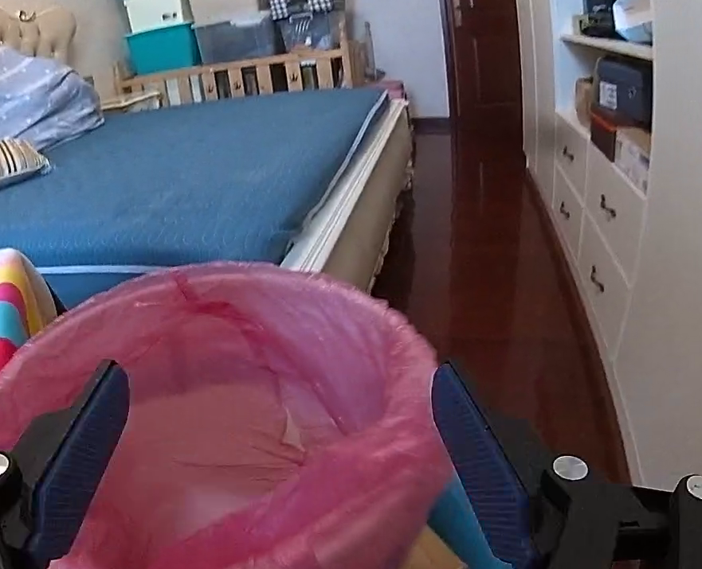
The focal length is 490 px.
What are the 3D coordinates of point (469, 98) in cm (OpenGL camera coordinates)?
(92.6, 137.0, -344.0)

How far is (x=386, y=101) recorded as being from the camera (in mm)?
2038

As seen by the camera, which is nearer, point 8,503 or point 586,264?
point 8,503

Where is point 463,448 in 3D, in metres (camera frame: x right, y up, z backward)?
(0.025, -0.035, -0.100)

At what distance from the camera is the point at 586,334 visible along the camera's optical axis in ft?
4.698

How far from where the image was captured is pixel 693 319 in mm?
662

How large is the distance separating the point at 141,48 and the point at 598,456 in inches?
142.17

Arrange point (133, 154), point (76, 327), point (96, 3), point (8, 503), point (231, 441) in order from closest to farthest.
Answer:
point (8, 503) < point (76, 327) < point (231, 441) < point (133, 154) < point (96, 3)

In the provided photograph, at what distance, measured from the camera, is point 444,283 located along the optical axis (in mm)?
1811

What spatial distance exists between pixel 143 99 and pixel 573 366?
3.070 meters

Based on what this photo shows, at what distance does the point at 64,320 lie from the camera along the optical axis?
10.56 inches

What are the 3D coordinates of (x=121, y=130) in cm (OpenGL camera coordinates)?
(-91.9, 61.9, -176.4)

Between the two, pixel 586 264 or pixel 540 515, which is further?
pixel 586 264

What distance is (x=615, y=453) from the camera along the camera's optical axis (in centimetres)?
99.5

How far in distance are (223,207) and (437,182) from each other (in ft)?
6.704

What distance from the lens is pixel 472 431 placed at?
0.315 feet

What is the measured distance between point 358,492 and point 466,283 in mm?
1696

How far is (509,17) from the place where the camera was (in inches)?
120.77

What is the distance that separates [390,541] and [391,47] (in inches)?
155.54

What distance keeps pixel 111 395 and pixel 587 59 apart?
75.88 inches

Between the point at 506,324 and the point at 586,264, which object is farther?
the point at 506,324

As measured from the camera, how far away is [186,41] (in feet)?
9.765

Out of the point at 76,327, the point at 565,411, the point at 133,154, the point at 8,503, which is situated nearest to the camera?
the point at 8,503
